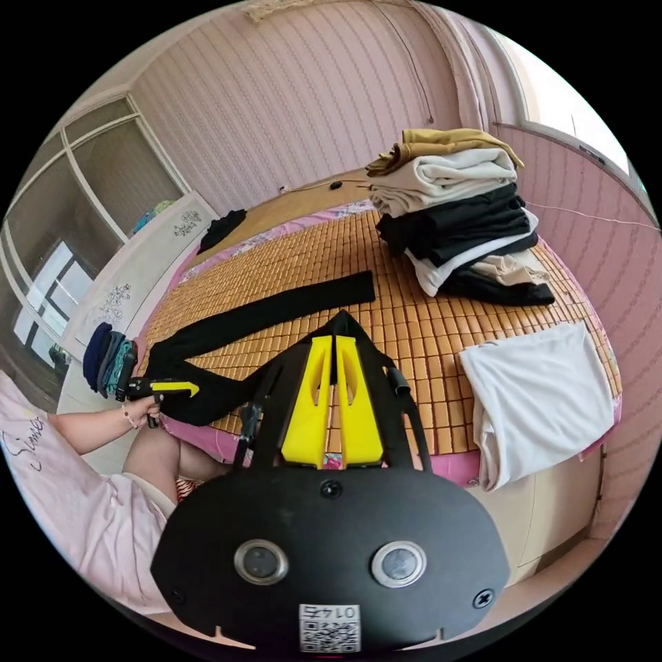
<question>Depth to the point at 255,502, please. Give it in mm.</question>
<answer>The depth is 39 mm.</answer>
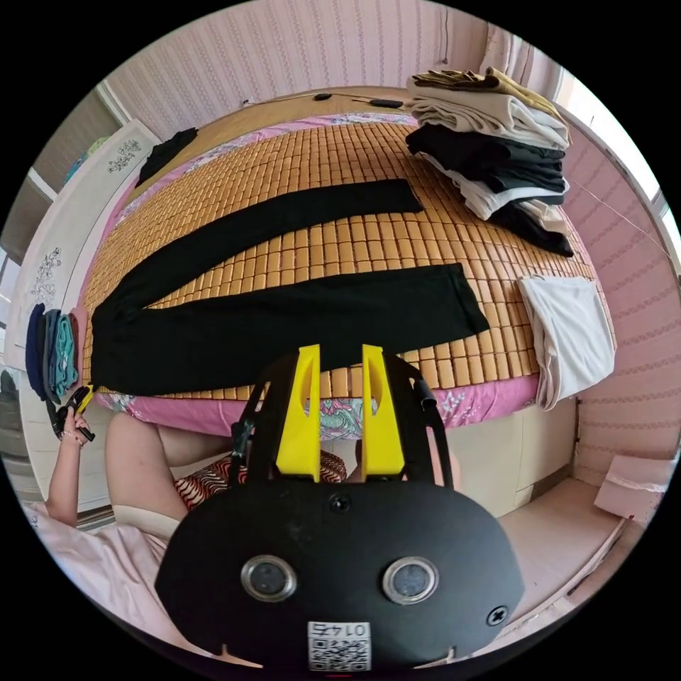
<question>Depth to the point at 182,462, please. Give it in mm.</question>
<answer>The depth is 450 mm.</answer>
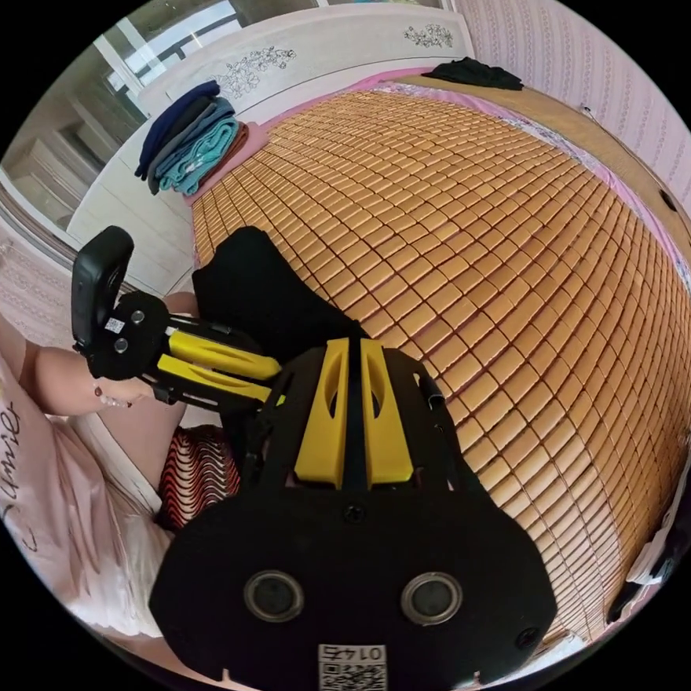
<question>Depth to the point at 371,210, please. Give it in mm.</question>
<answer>The depth is 303 mm.</answer>
